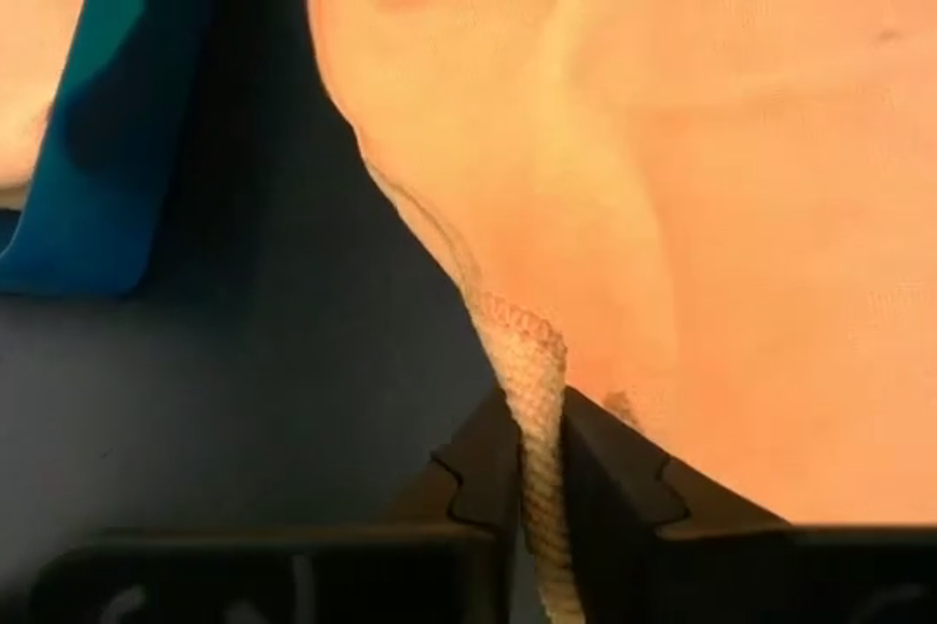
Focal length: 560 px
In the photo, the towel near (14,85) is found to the left of the gripper.
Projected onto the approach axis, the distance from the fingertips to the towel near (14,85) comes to 19.0 cm.
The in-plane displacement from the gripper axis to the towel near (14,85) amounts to 23.4 cm to the left and 6.9 cm up.
